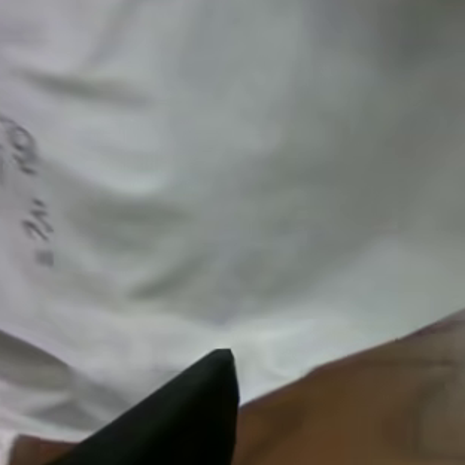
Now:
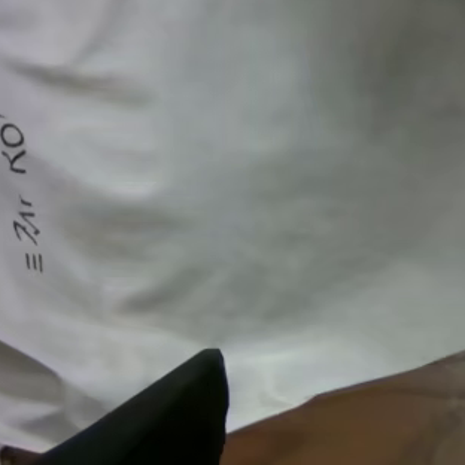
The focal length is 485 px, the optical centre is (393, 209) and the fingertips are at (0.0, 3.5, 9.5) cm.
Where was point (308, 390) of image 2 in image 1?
[305, 364]
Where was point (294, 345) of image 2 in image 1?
[290, 321]
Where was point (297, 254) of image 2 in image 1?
[290, 238]
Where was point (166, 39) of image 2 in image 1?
[165, 47]
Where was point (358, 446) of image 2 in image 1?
[354, 413]
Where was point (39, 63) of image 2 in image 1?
[47, 71]
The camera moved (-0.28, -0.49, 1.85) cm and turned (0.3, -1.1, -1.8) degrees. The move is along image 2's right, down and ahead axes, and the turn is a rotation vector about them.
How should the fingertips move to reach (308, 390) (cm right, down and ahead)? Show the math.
Match in image 1: (305, 364)
Lens distortion: small
With the camera's turn undone = (305, 364) rotated by (-0.3, 1.1, 1.8) degrees = (310, 364)
Shift in y = 364 - 390 = -26 px
Pixels from centre = 364 - 209 = 155 px
Depth = (focal length × move down - pixels from centre × move ahead) / shift = (485 × (-0.49) - 155 × 1.85) / (-26) = (-237.65 - 286.75) / (-26) = -524.4 / (-26) = 20.2 cm
Right of the camera = (x - centre x) × depth / focal length = (308 - 393) × 20.2 / 485 = -3.5 cm
Down from the camera = (y - centre y) × depth / focal length = (390 - 209) × 20.2 / 485 = 7.5 cm
From the fingertips = (right, down, depth) - fingertips = (-3.5, 7.5, 20.2) - (0.0, 3.5, 9.5) = (-3.5, 4.0, 10.7) cm
Between the fingers? no
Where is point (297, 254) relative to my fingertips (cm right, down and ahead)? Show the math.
Match in image 1: (290, 238)
Lens distortion: small
With the camera's turn undone = (290, 238) rotated by (-0.3, 1.1, 1.8) degrees = (299, 237)
Shift in y = 237 - 254 = -17 px
Pixels from centre = 237 - 209 = 28 px
Depth = (focal length × move down - pixels from centre × move ahead) / shift = (485 × (-0.49) - 28 × 1.85) / (-17) = (-237.65 - 51.8) / (-17) = -289.45 / (-17) = 17.0 cm
Right of the camera = (x - centre x) × depth / focal length = (297 - 393) × 17.0 / 485 = -3.4 cm
Down from the camera = (y - centre y) × depth / focal length = (254 - 209) × 17.0 / 485 = 1.6 cm
From the fingertips = (right, down, depth) - fingertips = (-3.4, 1.6, 17.0) - (0.0, 3.5, 9.5) = (-3.4, -1.9, 7.5) cm
Between the fingers? no
